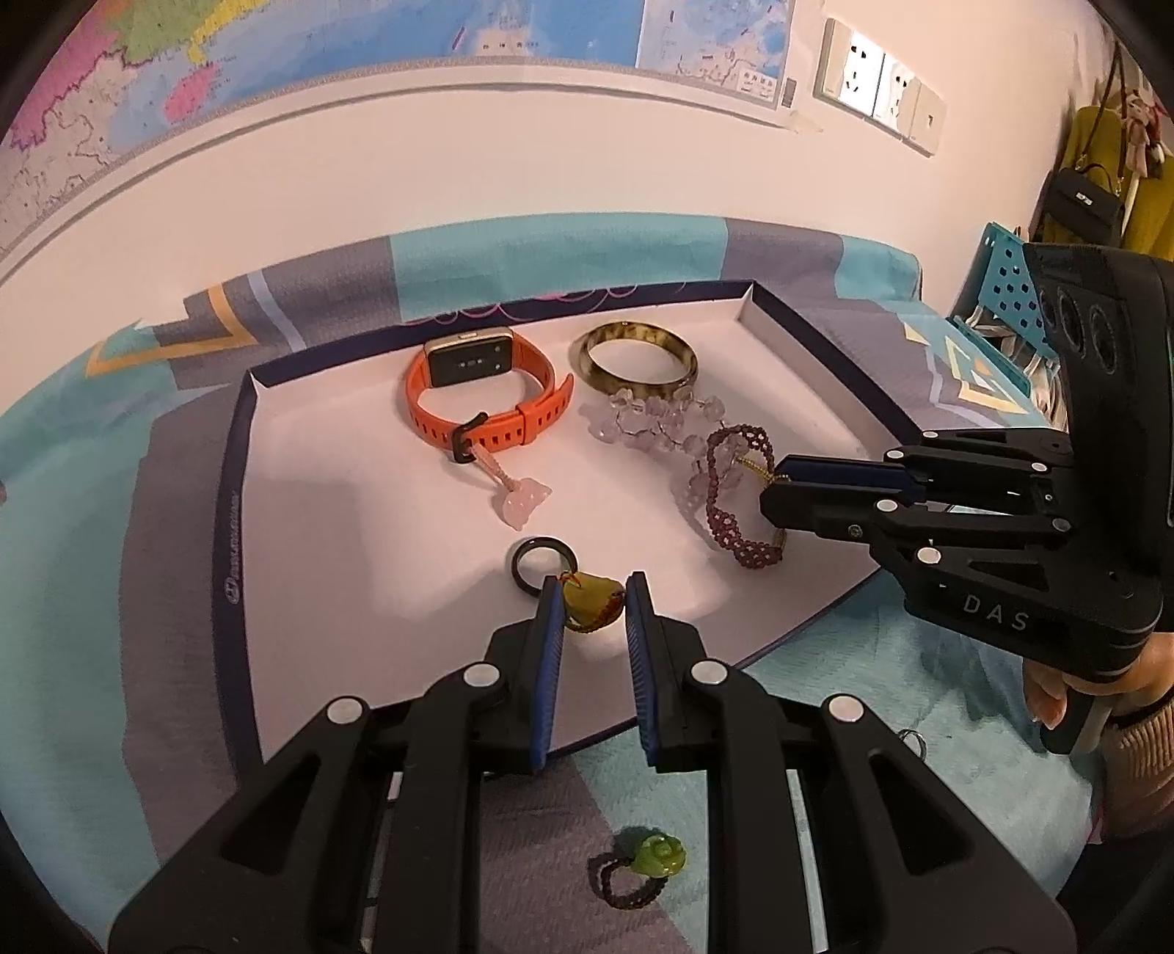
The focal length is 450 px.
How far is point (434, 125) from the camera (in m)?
0.195
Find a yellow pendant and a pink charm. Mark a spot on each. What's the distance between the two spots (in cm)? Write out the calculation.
Yellow pendant: pixel (593, 601), depth ~ 12.1 cm
Pink charm: pixel (523, 494), depth ~ 16.7 cm
Difference in the image plane ~ 3.7 cm
Depth difference = 16.7 - 12.1 = 4.6 cm
Total distance = sqrt(difference in the image plane**2 + depth difference**2) = sqrt(3.7**2 + 4.6**2) = 5.9 cm
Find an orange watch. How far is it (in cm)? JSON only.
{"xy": [470, 356], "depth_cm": 19.8}
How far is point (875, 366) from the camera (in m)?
0.274
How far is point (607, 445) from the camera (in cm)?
19.1
